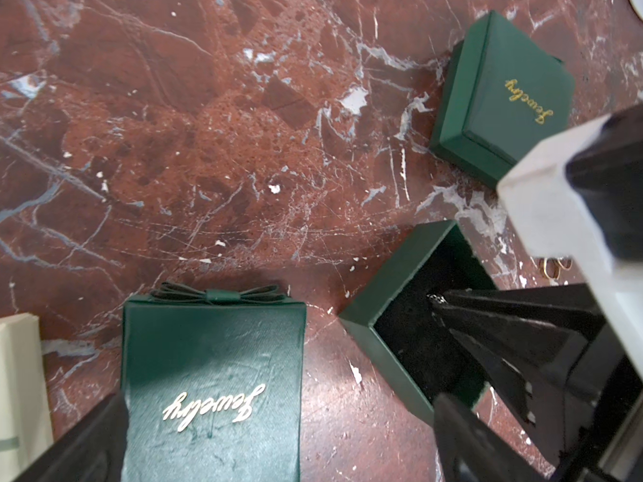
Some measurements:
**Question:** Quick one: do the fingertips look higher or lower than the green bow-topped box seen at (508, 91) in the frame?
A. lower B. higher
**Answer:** A

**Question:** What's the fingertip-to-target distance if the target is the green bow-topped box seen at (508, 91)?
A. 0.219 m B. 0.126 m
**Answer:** A

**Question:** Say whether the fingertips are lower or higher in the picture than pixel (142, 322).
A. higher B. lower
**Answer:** B

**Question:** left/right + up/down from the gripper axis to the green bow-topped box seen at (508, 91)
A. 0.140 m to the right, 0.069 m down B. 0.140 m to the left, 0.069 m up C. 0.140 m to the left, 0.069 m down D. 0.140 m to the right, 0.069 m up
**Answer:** D

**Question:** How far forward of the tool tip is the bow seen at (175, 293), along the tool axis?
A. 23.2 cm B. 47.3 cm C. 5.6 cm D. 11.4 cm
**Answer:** C

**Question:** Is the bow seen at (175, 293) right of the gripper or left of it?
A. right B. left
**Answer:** B

